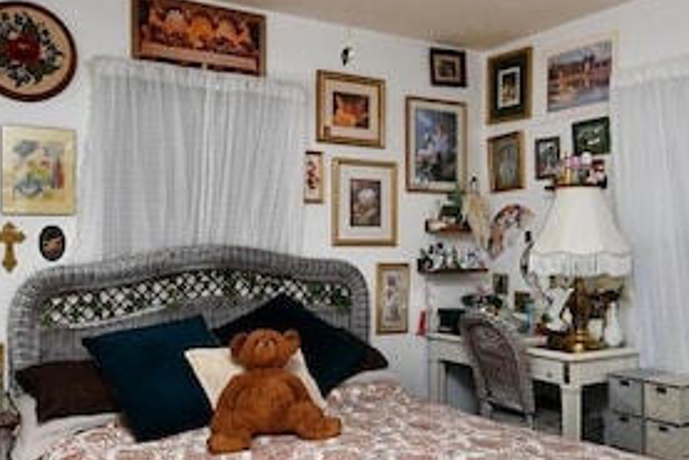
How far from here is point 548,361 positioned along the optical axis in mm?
3436

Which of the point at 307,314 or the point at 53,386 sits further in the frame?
the point at 307,314

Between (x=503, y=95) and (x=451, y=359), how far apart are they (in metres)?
1.59

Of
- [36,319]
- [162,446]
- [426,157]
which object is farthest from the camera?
[426,157]

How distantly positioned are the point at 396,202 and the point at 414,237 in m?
0.25

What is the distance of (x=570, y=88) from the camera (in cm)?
400

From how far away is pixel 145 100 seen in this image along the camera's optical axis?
3397 mm

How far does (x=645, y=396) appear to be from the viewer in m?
3.23

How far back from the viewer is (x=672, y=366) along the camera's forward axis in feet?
11.2

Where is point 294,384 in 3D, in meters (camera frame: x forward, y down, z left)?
(2.73, 0.58, 0.19)

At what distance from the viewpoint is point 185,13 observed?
3585 millimetres

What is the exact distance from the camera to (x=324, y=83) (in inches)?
157

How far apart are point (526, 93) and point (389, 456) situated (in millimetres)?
2564

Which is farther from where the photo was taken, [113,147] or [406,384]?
[406,384]

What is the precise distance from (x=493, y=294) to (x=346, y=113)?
139 cm

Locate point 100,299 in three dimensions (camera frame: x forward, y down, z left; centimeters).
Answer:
(324, 31, 108)

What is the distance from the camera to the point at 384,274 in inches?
165

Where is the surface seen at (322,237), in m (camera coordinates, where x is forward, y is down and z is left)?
(3.96, 0.04, 0.12)

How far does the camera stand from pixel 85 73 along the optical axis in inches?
131

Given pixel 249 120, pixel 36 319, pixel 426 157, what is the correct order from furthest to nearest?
1. pixel 426 157
2. pixel 249 120
3. pixel 36 319

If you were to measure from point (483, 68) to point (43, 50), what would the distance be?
8.37 feet

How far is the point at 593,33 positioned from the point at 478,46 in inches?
30.3

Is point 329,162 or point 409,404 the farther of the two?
point 329,162
